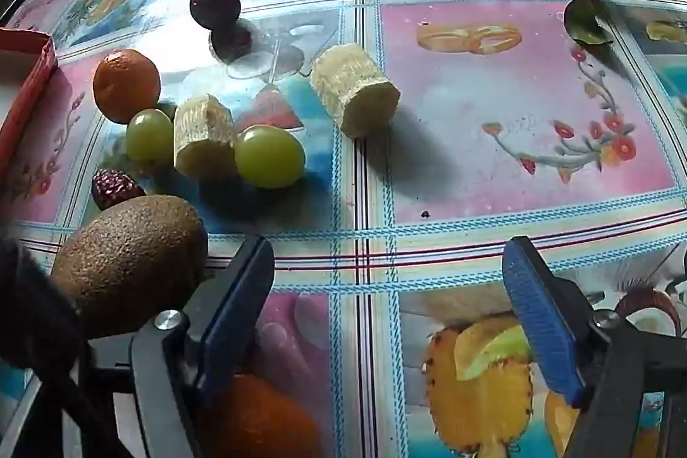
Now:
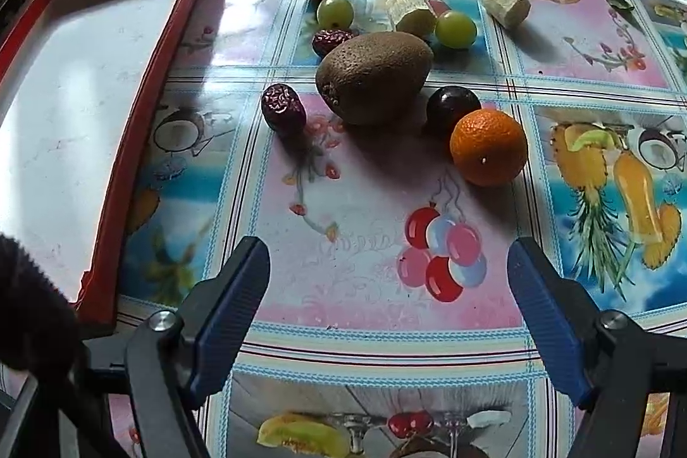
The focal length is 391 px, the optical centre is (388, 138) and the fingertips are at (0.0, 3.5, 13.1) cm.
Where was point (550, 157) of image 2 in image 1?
[418, 397]
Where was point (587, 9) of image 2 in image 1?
[534, 55]
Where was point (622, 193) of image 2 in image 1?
[556, 441]
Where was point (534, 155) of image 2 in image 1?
[386, 397]
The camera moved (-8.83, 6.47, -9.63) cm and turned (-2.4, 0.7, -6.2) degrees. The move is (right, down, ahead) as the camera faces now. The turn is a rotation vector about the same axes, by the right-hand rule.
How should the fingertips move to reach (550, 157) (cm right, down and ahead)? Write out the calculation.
In image 1: (418, 397)
Lens distortion: too large to triangulate
Estimated depth ≈ 19.9 cm
Right of the camera ≈ 8.8 cm
Down from the camera ≈ 1.0 cm
Offset = (right, down, depth) - fingertips = (8.8, 1.0, 19.9) - (0.0, 3.5, 13.1) = (8.8, -2.5, 6.8) cm
Between the fingers? no
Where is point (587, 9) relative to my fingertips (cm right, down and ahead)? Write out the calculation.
In image 1: (534, 55)
Lens distortion: too large to triangulate
Estimated depth ≈ 27.7 cm
Right of the camera ≈ 16.3 cm
Down from the camera ≈ -10.5 cm
Offset = (right, down, depth) - fingertips = (16.3, -10.5, 27.7) - (0.0, 3.5, 13.1) = (16.3, -14.0, 14.6) cm
Between the fingers? no
